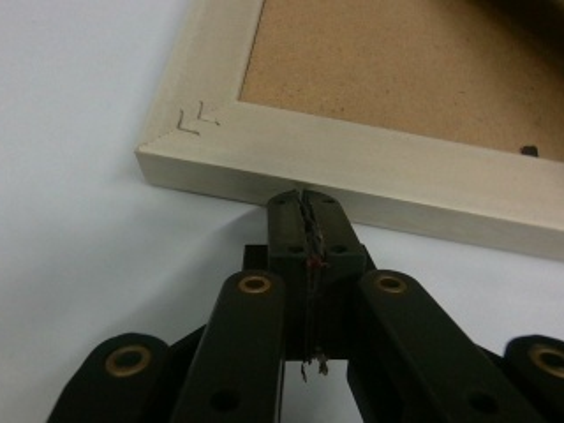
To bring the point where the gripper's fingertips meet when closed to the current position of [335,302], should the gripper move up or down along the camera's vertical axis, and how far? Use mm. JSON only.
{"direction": "down", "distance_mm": 23}

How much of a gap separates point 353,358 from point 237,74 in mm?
113

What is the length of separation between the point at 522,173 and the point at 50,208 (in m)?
0.167

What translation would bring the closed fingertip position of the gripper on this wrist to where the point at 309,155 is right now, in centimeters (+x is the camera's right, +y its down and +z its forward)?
(0.9, -1.3, 1.3)

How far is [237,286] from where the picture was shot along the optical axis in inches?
2.83

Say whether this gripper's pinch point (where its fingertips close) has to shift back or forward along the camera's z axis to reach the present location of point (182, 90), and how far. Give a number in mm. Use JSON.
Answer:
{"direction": "forward", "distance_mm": 32}

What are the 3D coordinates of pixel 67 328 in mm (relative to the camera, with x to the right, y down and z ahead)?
(-65, 35, 112)

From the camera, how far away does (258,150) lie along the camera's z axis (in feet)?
0.416

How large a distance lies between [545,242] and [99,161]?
0.531 feet

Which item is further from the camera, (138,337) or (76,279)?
(76,279)

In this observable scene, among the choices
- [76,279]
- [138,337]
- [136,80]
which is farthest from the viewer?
[136,80]

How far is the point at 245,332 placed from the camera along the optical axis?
0.060 meters

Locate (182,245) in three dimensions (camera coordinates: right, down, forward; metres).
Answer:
(-0.034, 0.012, 0.129)

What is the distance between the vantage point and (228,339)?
0.059 meters

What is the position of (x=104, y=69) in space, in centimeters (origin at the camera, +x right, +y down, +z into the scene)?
(-7.3, -5.8, 15.3)

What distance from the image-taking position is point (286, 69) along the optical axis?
171 mm

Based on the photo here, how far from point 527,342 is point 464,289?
0.079m

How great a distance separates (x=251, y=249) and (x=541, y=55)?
189 millimetres

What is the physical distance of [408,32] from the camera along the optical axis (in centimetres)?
18.9

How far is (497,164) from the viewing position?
0.469ft

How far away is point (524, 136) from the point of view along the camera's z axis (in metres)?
0.171

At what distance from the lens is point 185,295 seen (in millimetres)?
122

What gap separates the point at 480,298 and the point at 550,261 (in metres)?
0.034

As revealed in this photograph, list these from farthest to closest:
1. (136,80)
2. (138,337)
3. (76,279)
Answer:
(136,80) > (76,279) > (138,337)

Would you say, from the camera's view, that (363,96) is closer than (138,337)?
No

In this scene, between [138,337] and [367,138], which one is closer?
[138,337]

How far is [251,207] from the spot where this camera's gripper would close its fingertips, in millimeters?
33
